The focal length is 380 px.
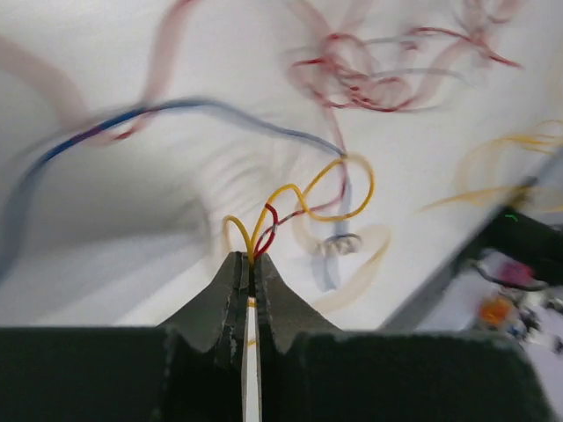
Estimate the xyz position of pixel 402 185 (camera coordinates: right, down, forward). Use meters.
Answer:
(0.080, -0.017, 0.261)

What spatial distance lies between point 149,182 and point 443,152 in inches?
9.00

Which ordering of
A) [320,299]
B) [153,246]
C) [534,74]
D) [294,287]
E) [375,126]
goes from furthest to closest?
1. [534,74]
2. [320,299]
3. [294,287]
4. [375,126]
5. [153,246]

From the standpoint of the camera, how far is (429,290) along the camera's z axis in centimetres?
46.8

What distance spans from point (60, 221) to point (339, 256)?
175 millimetres

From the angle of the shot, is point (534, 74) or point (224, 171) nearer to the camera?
point (224, 171)

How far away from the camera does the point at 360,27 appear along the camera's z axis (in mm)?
157

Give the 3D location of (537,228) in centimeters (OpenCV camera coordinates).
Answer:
(34.0, 2.3, 52.7)

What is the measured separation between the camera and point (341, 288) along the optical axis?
0.908ft

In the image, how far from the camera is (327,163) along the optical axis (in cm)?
18.8

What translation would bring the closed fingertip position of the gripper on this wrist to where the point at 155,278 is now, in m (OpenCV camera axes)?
(-0.038, 0.006, -0.003)

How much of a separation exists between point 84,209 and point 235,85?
0.06 metres

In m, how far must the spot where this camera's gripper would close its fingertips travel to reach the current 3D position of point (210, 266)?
0.03

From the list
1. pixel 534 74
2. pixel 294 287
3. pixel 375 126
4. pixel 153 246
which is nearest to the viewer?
pixel 153 246

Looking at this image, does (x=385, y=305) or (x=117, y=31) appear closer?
(x=117, y=31)

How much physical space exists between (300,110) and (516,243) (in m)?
0.49

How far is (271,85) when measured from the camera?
0.14 metres

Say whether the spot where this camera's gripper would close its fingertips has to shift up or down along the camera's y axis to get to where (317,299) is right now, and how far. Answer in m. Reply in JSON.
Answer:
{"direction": "down", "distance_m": 0.039}

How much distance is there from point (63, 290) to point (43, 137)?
0.05 meters

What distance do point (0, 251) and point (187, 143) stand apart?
6.3 centimetres

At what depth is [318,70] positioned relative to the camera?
15.2cm

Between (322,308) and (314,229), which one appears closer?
(314,229)

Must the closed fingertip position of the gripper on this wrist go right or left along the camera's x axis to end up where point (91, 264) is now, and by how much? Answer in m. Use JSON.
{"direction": "left", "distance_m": 0.052}

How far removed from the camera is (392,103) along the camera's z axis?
7.98 inches

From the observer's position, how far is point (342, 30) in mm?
151

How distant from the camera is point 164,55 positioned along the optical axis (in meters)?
0.11

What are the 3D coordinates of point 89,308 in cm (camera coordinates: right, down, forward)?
(-6.8, 3.5, 13.1)
